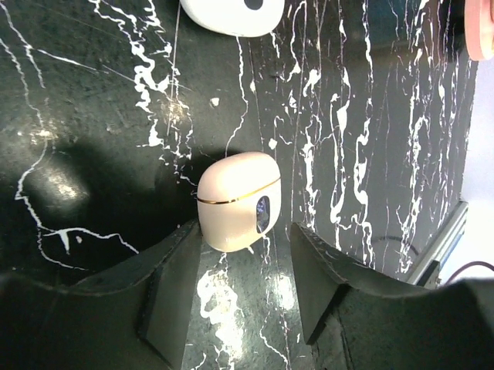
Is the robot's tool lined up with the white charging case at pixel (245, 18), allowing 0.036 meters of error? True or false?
False

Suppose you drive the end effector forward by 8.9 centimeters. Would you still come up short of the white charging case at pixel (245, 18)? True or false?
False

